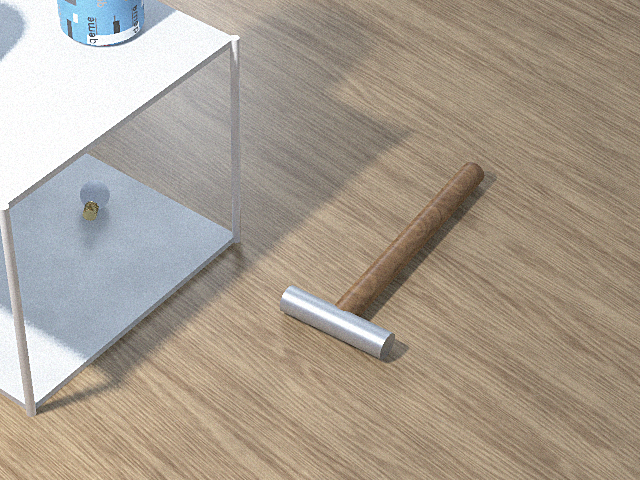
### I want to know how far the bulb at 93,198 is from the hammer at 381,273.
approximately 0.30 metres

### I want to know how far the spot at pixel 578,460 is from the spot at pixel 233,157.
approximately 0.42 metres

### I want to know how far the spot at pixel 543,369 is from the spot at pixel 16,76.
approximately 0.54 metres

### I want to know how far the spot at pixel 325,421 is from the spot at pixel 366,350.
approximately 0.09 metres

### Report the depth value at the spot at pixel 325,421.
approximately 1.48 metres

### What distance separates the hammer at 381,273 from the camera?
approximately 1.59 metres

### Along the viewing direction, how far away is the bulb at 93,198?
approximately 1.64 metres

